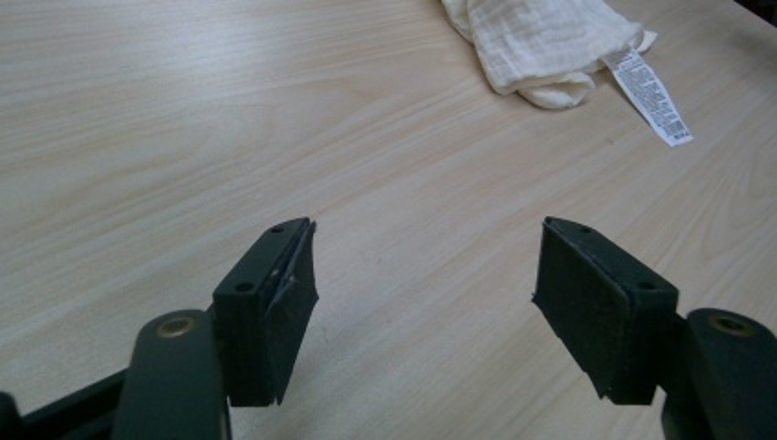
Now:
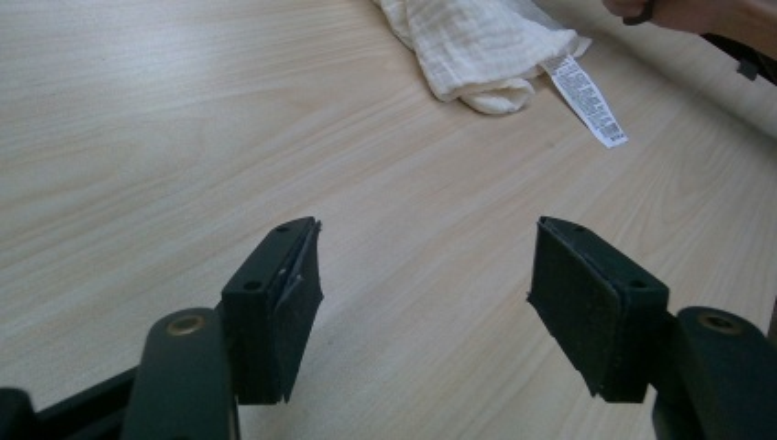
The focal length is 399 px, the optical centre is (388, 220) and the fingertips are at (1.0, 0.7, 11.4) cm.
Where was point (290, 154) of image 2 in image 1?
[351, 142]
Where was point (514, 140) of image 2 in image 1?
[571, 135]
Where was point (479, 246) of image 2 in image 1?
[533, 239]
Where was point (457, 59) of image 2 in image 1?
[517, 52]
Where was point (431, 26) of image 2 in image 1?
[492, 18]
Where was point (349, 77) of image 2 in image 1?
[408, 69]
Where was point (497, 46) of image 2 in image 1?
[559, 39]
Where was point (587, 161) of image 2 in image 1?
[648, 159]
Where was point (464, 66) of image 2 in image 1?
[524, 59]
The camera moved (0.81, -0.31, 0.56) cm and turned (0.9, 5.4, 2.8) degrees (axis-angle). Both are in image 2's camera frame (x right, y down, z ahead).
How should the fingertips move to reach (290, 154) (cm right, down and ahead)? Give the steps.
In image 1: (351, 142)
Lens distortion: small
Without the rotation = (351, 142) rotated by (-0.9, -5.4, -2.8) degrees = (309, 150)
Shift in x = 309 - 290 = 19 px
Pixels from centre = 309 - 388 = -79 px
Depth = (focal length · move right - pixels from centre · move ahead) / shift = (399 · 0.81 - (-79) · 0.56) / 19 = (323.19 - (-44.24)) / 19 = 367.43 / 19 = 19.3 cm
Right of the camera = (x - centre x) · depth / focal length = (290 - 388) · 19.3 / 399 = -4.7 cm
Down from the camera = (y - centre y) · depth / focal length = (154 - 220) · 19.3 / 399 = -3.2 cm
From the fingertips = (right, down, depth) - fingertips = (-4.7, -3.2, 19.3) - (1.0, 0.7, 11.4) = (-5.7, -3.9, 7.9) cm
Would closing now pinch that exact spot? no
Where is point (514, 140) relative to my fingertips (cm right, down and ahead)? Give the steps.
In image 1: (571, 135)
Lens distortion: small
Without the rotation = (571, 135) rotated by (-0.9, -5.4, -2.8) degrees = (523, 137)
Shift in x = 523 - 514 = 9 px, too small to triangulate
Depth by eye ≈ 24.2 cm
Right of the camera = (x - centre x) · depth / focal length = (514 - 388) · 24.2 / 399 = 7.6 cm
Down from the camera = (y - centre y) · depth / focal length = (140 - 220) · 24.2 / 399 = -4.9 cm
From the fingertips = (right, down, depth) - fingertips = (7.6, -4.9, 24.2) - (1.0, 0.7, 11.4) = (6.6, -5.6, 12.8) cm
Would closing now pinch that exact spot? no
